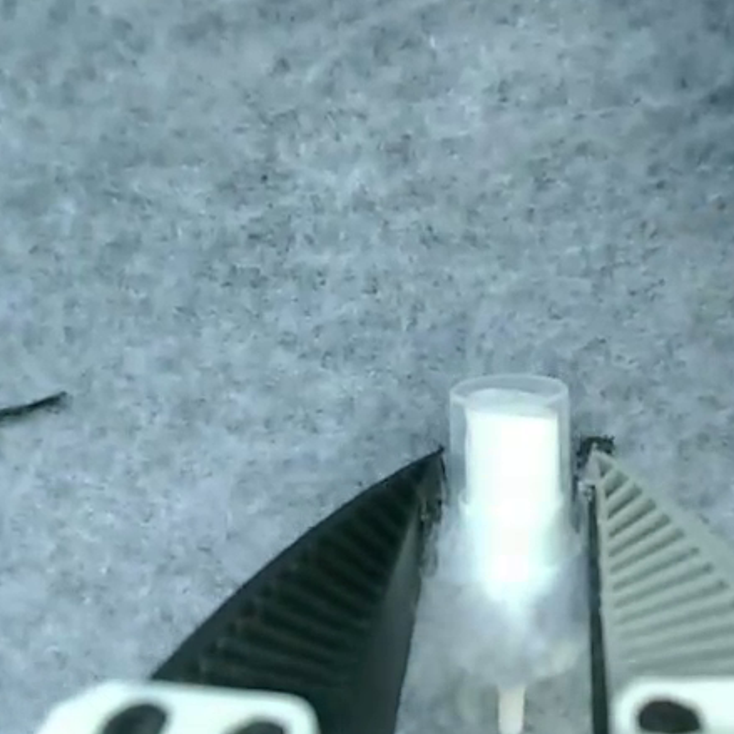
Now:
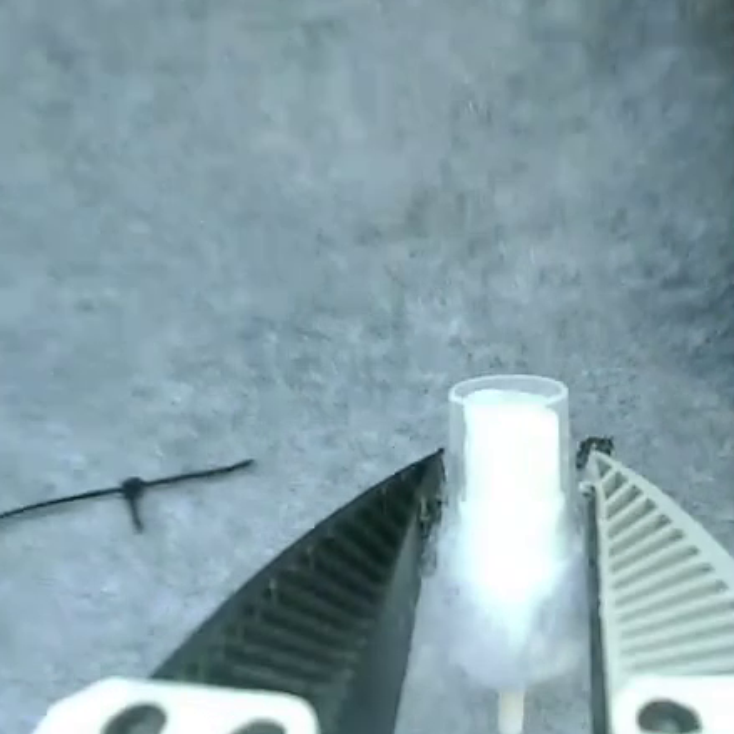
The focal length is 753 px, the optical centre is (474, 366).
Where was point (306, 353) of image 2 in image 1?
[119, 226]
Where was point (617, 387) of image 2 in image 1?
[626, 268]
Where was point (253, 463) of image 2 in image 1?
[65, 398]
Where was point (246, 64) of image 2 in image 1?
out of view
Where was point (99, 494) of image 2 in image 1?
out of view
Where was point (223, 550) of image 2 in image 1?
[41, 517]
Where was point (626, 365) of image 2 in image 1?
[640, 232]
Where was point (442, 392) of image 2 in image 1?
[345, 283]
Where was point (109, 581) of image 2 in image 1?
out of view
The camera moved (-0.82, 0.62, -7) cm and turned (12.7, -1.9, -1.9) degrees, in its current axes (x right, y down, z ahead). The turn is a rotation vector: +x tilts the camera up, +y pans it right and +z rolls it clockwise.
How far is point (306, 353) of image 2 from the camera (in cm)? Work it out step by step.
Same point in image 1: (119, 226)
Lens distortion: small
Corrected for the turn = (119, 226) rotated by (-12.7, 1.9, 1.9) degrees = (157, 384)
Shift in x = 157 - 306 = -149 px
Pixels from centre = 157 - 474 = -317 px
Depth = (focal length * move right - pixels from centre * move ahead) / shift = (753 * (-0.82) - (-317) * (-7)) / (-149) = (-617.46 - 2219) / (-149) = -2836.46 / (-149) = 19.0 cm
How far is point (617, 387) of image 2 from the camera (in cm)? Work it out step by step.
Same point in image 1: (626, 268)
Lens distortion: small
Corrected for the turn = (626, 268) rotated by (-12.7, 1.9, 1.9) degrees = (652, 441)
Shift in y = 441 - 387 = 54 px
Pixels from centre = 441 - 366 = 75 px
Depth = (focal length * move down - pixels from centre * move ahead) / shift = (753 * 0.62 - 75 * (-7)) / 54 = (466.86 - (-525)) / 54 = 991.86 / 54 = 18.4 cm
